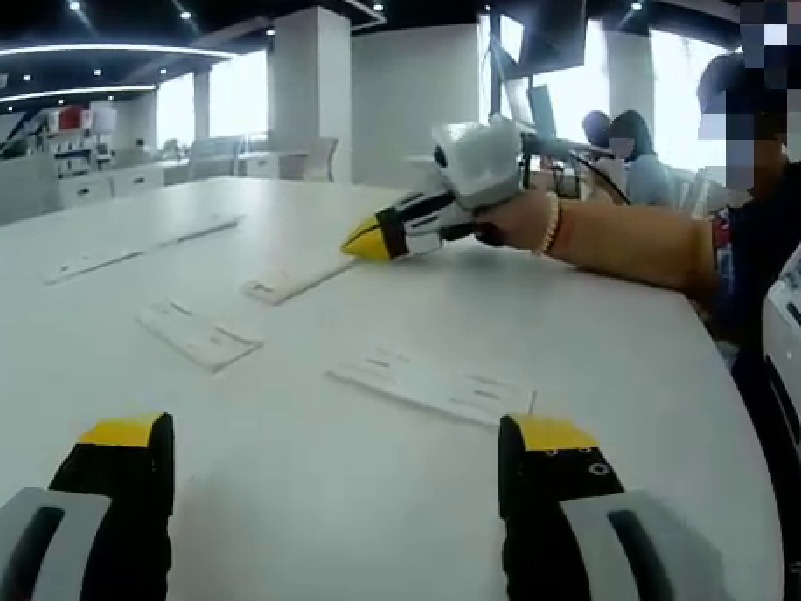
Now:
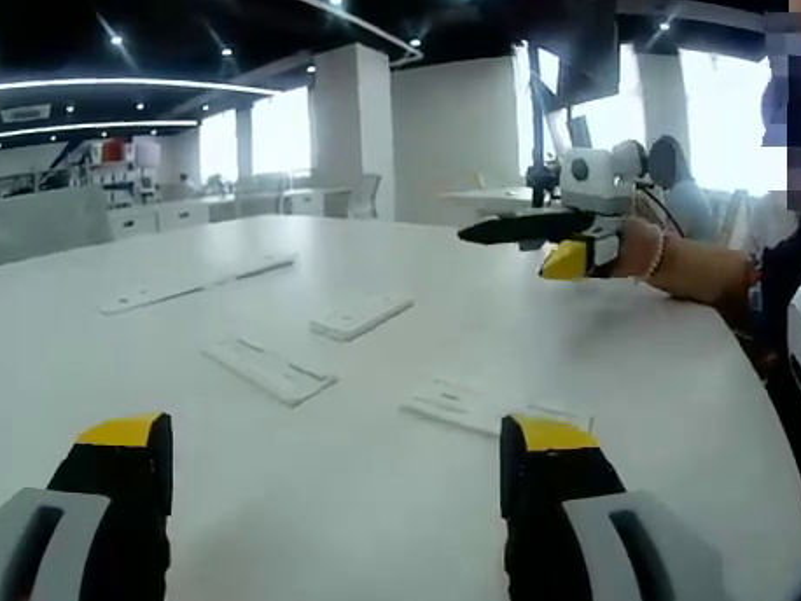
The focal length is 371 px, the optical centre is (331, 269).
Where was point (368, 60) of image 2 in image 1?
[328, 24]
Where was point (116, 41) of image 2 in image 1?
[74, 7]
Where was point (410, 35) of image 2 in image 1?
[373, 0]
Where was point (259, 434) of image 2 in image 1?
[178, 401]
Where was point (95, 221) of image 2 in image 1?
[48, 190]
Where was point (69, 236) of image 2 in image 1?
[20, 207]
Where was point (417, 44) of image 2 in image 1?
[379, 9]
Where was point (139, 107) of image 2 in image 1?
[96, 73]
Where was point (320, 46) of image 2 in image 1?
[281, 9]
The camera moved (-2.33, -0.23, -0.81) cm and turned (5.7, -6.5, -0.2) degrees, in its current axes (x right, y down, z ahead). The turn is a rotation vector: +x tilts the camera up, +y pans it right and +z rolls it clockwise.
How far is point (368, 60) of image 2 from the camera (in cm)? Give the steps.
Match in image 1: (328, 24)
Lens distortion: too large to triangulate
Depth: about 400.3 cm
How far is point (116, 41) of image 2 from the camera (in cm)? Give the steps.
Match in image 1: (74, 7)
Lens distortion: too large to triangulate
Depth: about 326.8 cm
